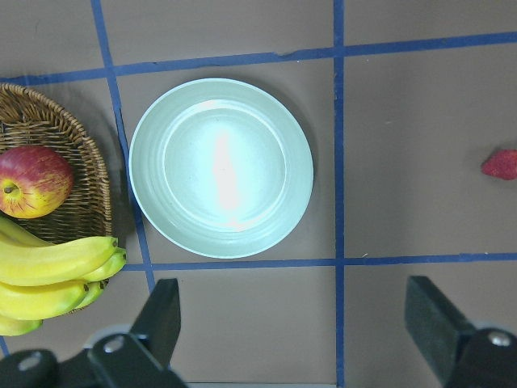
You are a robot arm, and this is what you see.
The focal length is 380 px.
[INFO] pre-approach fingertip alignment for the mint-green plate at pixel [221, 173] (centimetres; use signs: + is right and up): [-6.5, 0.6]
